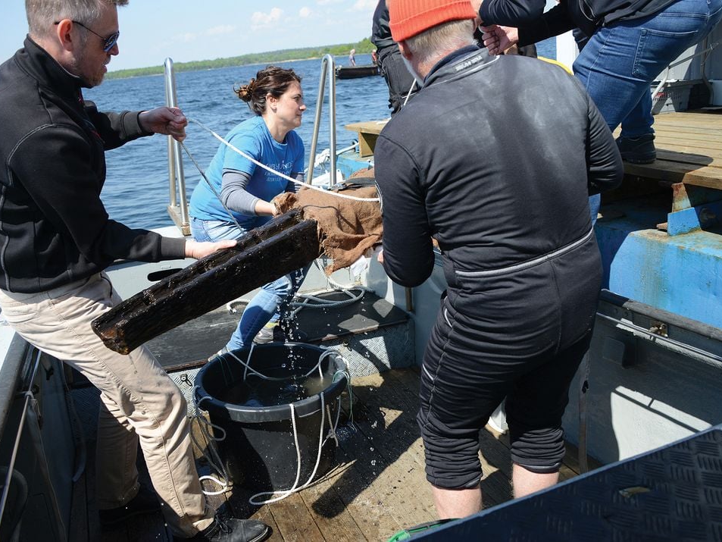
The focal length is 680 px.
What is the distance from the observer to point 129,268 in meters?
5.00

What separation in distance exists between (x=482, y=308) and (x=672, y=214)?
5.07 ft

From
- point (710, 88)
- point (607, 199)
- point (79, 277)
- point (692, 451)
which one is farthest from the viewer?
point (710, 88)

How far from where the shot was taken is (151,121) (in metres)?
3.09

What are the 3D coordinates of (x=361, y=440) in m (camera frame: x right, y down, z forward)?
(0.00, 0.95, 3.79)

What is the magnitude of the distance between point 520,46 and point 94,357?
2.66 meters

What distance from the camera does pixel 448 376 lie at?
7.14ft

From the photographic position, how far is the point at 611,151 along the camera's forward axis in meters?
2.20

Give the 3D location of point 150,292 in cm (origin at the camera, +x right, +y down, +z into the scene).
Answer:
(-80, 8, 256)

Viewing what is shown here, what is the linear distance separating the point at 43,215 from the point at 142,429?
95 cm

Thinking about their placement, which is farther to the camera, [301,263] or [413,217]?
[301,263]

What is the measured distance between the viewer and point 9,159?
2.18 metres

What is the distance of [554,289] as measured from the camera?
6.56 feet

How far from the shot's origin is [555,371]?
2.24m

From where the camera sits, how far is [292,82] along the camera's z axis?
4020 mm

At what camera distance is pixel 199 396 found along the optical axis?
3328mm

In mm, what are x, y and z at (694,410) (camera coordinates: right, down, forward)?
(1359, 568, 2752)

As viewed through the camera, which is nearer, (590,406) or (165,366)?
(590,406)

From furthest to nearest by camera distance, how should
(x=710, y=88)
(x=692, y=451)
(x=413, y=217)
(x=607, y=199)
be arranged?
(x=710, y=88)
(x=607, y=199)
(x=413, y=217)
(x=692, y=451)

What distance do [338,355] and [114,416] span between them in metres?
1.26

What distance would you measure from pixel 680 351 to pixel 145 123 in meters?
2.49

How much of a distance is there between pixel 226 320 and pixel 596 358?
2.63m
